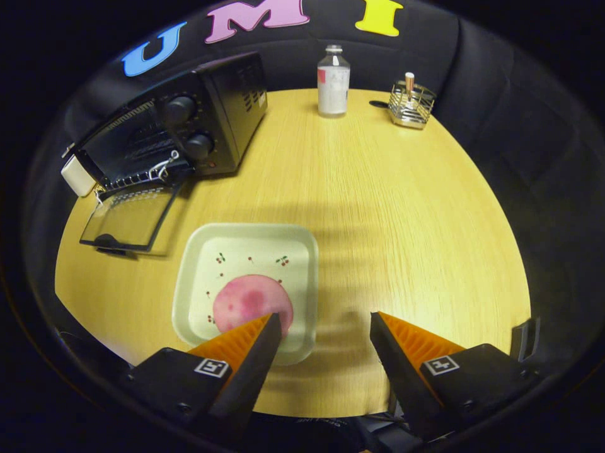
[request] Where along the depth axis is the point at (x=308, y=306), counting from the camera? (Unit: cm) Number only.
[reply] 17.9
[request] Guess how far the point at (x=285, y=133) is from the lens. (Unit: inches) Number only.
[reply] 14.2
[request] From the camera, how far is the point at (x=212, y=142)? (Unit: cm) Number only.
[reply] 22.9
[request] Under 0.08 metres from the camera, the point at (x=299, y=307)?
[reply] No.
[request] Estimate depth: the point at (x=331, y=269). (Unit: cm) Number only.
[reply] 19.9
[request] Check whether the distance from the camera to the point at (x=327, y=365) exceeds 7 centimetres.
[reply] Yes.
